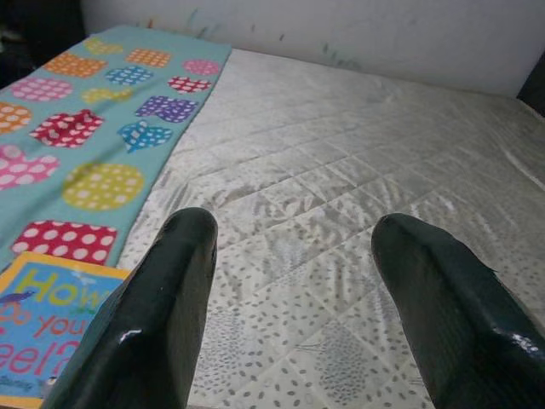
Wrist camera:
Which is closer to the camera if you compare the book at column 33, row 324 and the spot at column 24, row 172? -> the book at column 33, row 324
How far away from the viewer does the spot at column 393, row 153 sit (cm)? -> 90.8 cm
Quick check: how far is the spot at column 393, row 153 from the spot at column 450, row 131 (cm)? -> 32.4 cm
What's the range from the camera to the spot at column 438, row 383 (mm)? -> 72 mm
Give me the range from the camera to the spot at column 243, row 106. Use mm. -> 986 mm
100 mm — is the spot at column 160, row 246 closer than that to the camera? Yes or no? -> yes
